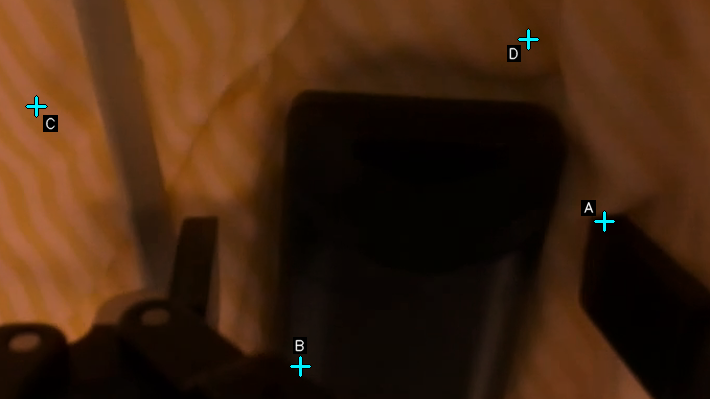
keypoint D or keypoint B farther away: keypoint B
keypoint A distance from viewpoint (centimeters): 16.1
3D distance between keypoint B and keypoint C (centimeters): 8.4
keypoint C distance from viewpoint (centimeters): 15.1
